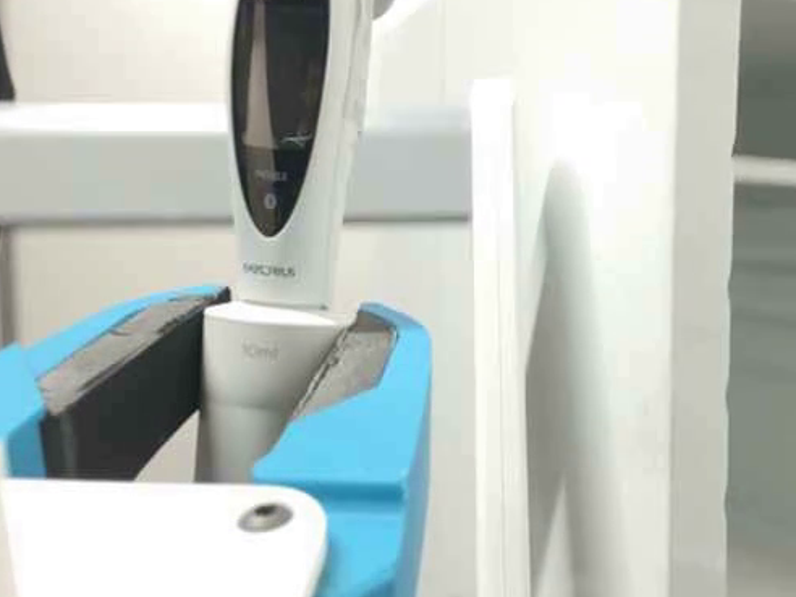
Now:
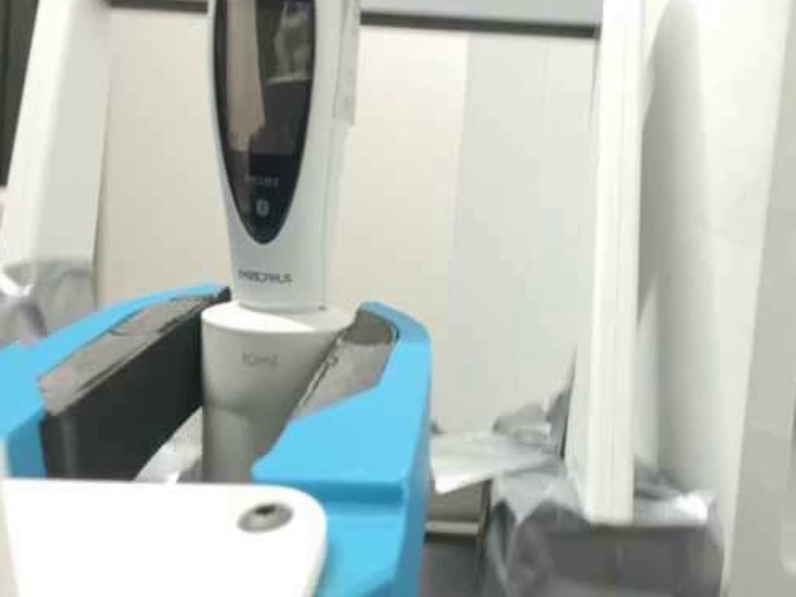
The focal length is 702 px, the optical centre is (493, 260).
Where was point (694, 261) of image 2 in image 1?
[600, 470]
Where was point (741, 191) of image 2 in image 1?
[641, 404]
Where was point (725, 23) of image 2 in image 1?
[611, 206]
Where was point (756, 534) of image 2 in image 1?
out of view
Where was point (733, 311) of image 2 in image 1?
[644, 543]
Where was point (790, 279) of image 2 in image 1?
[704, 502]
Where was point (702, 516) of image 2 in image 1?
out of view
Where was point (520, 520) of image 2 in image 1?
out of view
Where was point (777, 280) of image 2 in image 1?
[689, 508]
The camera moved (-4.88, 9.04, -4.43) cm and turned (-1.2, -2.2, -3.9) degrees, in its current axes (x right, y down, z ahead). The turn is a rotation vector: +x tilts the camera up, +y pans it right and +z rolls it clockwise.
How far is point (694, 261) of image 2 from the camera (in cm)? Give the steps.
In image 1: (600, 470)
Lens distortion: small
Corrected for the turn = (600, 470) rotated by (1.2, 2.2, 3.9) degrees = (613, 463)
Disparity in y = 463 − 261 = 202 px
Pixels from centre = 463 − 260 = 203 px
Depth = (focal length × move down − pixels from centre × move ahead) ÷ disparity = (702 × 9.04 − 203 × (-4.43)) ÷ 202 = (6346.08 − (-899.29)) ÷ 202 = 7245.37 ÷ 202 = 35.9 cm
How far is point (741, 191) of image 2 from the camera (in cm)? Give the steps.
In image 1: (641, 404)
Lens distortion: small
Corrected for the turn = (641, 404) rotated by (1.2, 2.2, 3.9) degrees = (659, 401)
Disparity in y = 401 − 191 = 210 px
Pixels from centre = 401 − 260 = 141 px
Depth = (focal length × move down − pixels from centre × move ahead) ÷ disparity = (702 × 9.04 − 141 × (-4.43)) ÷ 210 = (6346.08 − (-624.63)) ÷ 210 = 6970.71 ÷ 210 = 33.2 cm
